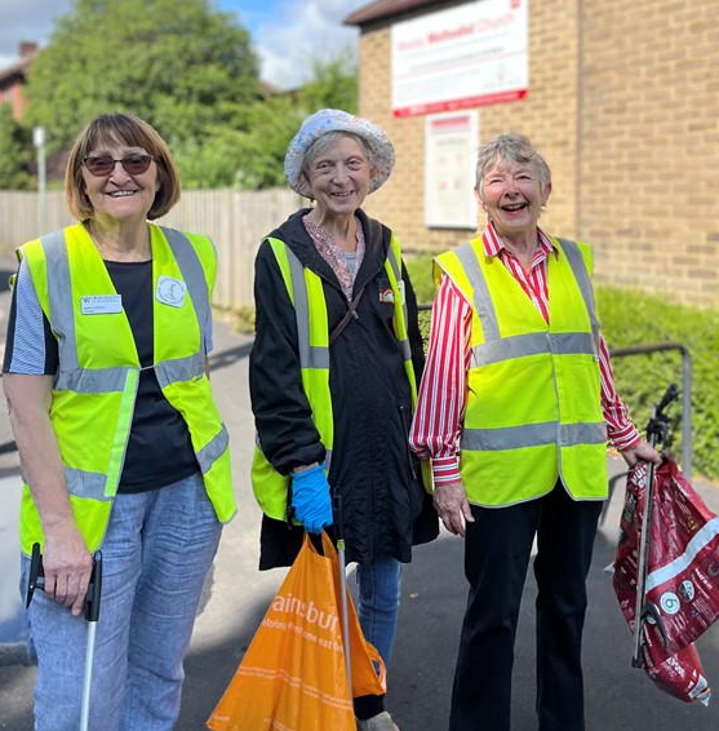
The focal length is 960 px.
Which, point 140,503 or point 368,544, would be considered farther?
point 368,544

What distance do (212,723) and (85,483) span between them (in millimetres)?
880

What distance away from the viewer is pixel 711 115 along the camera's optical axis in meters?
7.54

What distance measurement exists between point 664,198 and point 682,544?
5.61 m

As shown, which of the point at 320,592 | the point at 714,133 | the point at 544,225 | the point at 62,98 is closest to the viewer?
the point at 320,592

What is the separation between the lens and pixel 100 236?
2402mm

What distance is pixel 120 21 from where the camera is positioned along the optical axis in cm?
3978

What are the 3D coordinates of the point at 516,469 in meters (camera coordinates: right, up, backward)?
(0.45, -0.30, -2.73)

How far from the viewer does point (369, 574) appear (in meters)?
2.94

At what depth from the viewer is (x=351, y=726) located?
253 centimetres

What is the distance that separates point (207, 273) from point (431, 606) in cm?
228

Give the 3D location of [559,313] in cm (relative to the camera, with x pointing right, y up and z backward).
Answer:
(58, 15, -280)

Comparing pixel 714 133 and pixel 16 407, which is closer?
pixel 16 407

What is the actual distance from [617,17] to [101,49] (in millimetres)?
34061

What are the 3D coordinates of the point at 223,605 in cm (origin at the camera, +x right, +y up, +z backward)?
(-62, -109, -433)

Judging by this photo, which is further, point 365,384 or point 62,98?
point 62,98

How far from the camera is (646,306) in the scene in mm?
6809

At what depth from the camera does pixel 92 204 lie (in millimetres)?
2405

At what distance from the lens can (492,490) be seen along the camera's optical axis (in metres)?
2.73

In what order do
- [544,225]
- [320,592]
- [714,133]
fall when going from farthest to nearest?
[544,225] > [714,133] > [320,592]

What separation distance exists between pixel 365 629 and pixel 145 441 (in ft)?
3.67

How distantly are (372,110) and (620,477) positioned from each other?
700cm

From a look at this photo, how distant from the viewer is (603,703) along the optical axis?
345 cm
